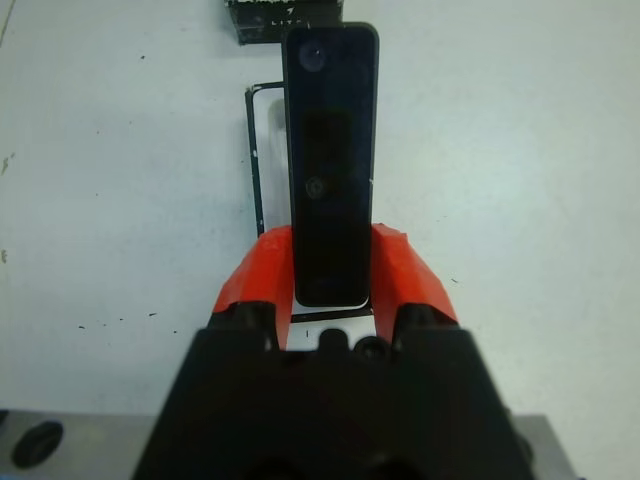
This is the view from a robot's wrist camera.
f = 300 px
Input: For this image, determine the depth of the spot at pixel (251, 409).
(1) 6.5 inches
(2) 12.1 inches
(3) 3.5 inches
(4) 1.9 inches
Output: (4) 1.9 inches
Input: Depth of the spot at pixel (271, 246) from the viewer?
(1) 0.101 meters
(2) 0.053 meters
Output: (1) 0.101 meters
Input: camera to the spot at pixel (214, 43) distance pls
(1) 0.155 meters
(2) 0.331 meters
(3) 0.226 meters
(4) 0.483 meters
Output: (1) 0.155 meters
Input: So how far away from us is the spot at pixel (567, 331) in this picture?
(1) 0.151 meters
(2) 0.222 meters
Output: (1) 0.151 meters
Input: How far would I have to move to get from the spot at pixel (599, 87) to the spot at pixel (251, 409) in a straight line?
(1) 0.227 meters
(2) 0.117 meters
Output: (1) 0.227 meters
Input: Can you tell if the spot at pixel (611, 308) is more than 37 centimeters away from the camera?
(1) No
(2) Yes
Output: (1) No
